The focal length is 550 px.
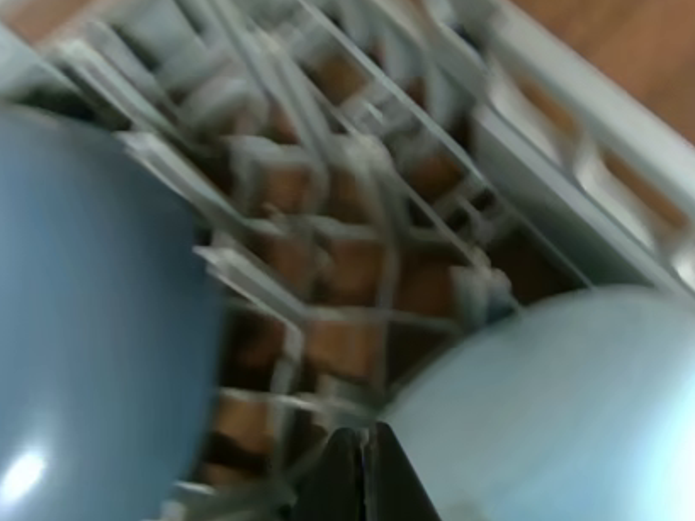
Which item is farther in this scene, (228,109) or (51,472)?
(228,109)

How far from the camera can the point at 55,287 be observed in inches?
6.38

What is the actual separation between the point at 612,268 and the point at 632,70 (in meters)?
0.119

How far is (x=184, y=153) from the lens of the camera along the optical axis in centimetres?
26.9

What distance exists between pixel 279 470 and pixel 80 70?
0.174m

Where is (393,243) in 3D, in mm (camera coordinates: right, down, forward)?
(19, -7, 230)

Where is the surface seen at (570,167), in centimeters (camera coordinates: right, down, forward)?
(7.2, -3.0, 17.7)

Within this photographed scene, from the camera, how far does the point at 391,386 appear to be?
0.220 metres

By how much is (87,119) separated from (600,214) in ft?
0.802

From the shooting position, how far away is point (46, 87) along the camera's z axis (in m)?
0.258

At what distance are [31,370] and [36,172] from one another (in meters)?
0.064

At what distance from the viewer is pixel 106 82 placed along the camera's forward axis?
0.218m

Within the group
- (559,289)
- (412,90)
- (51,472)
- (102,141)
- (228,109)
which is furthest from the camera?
(228,109)

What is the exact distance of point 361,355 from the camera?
9.16 inches

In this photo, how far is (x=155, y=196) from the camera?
192 millimetres

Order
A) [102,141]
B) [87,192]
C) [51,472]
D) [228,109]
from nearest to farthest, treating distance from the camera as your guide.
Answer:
[51,472] → [87,192] → [102,141] → [228,109]

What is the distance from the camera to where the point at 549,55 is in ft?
0.498

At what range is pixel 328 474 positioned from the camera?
73mm

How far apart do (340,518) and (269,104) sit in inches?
9.36

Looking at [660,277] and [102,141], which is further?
[102,141]

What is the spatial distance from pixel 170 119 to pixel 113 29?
4.7cm

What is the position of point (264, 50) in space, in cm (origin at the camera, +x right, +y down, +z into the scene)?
(-2.8, -7.2, 18.9)

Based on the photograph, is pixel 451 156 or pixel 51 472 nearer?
pixel 51 472
